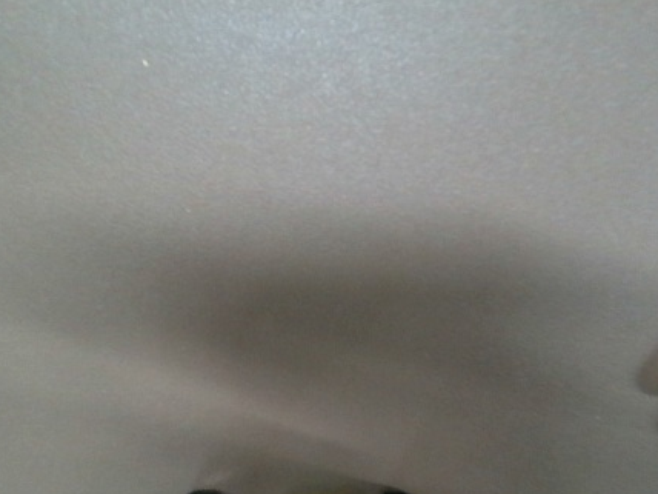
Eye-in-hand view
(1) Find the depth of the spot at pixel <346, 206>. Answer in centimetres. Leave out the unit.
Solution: 13.6
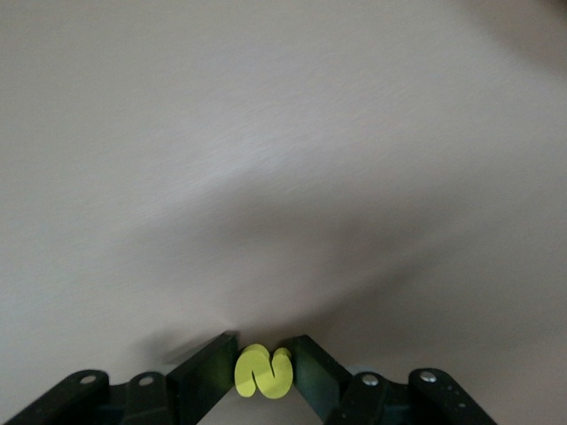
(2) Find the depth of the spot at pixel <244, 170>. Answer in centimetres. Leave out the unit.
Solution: 14.5
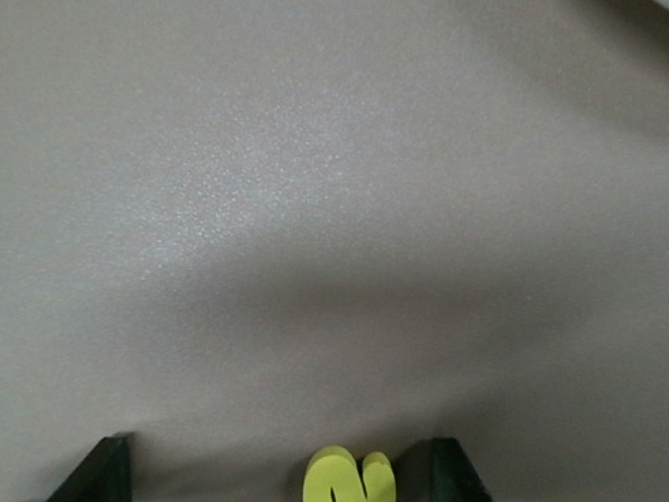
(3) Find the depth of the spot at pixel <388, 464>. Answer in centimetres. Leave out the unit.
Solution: 14.0
